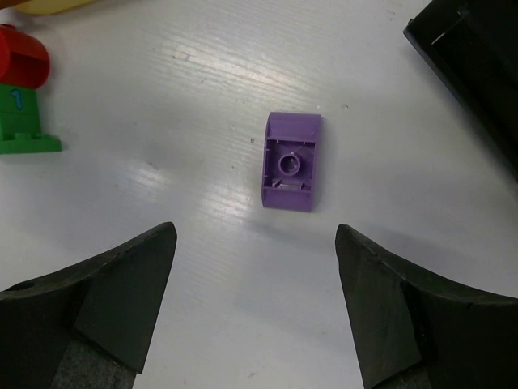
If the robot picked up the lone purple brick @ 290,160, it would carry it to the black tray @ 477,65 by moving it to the right in the frame.
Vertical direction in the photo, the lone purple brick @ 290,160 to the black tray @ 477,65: up.
